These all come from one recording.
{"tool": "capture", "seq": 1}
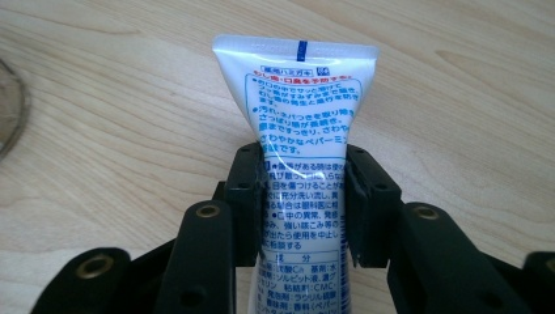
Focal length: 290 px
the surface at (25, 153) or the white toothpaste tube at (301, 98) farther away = the surface at (25, 153)
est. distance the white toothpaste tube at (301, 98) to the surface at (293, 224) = 3.9 cm
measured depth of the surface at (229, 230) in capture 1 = 6.4 cm
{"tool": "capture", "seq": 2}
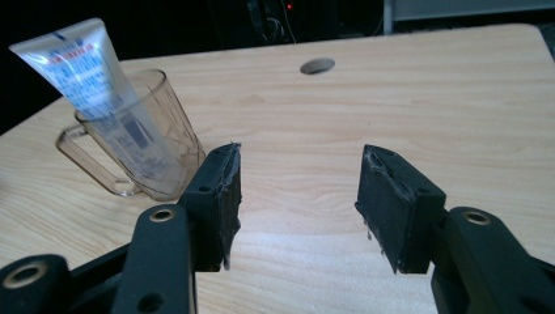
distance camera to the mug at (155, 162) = 23.8 cm
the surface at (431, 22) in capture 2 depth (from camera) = 162.9 cm
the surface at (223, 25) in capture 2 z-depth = 144.1 cm
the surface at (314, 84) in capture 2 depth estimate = 36.4 cm
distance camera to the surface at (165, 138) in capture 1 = 13.9 cm
